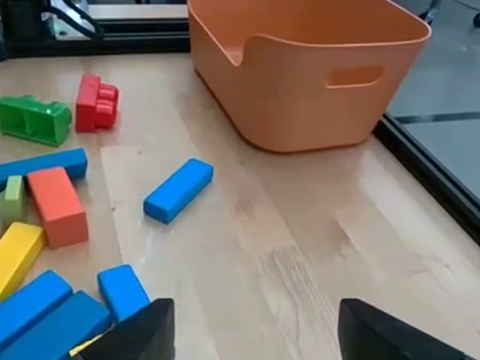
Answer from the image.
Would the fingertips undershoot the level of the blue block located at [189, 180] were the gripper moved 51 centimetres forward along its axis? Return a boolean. false
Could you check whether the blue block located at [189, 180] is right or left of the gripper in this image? left
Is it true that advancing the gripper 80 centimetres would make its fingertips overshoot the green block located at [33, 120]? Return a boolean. true
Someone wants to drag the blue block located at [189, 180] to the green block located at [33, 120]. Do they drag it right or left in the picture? left
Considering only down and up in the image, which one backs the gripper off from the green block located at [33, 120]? down
